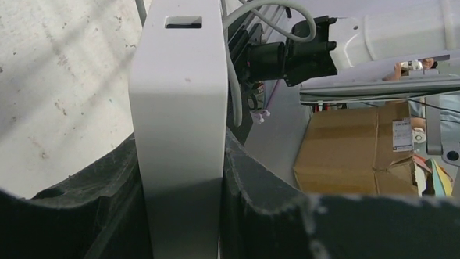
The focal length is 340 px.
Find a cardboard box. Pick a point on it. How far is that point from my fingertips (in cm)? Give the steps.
Where the fingertips would meet: at (186, 129), depth ≈ 14.9 cm
Cardboard box: at (354, 160), depth ≈ 74.0 cm
Ahead = object depth - fingertip depth = 74.0 - 14.9 = 59.1 cm
Right of the fingertips ≈ 35.0 cm
Down from the fingertips ≈ 13.6 cm
Distance = √(ahead² + right² + down²) = √(59.1² + 35.0² + 13.6²) = 70.0 cm
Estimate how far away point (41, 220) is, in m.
0.043
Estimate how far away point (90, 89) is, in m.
0.291
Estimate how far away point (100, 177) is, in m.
0.085
